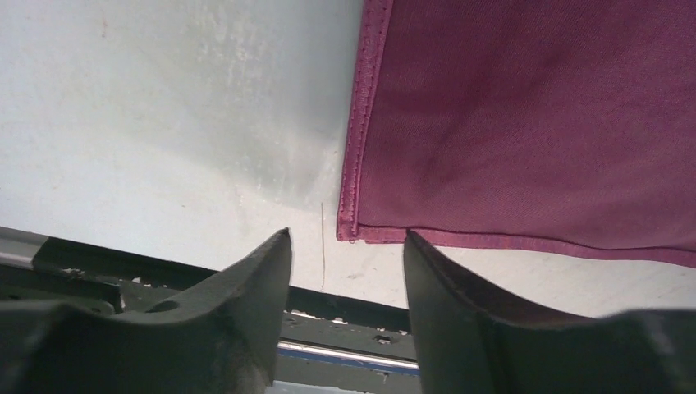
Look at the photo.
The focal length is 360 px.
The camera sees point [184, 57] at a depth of 4.4 in.
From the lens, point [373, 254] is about 7.4 in away.
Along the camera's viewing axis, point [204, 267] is 7.7 in out.
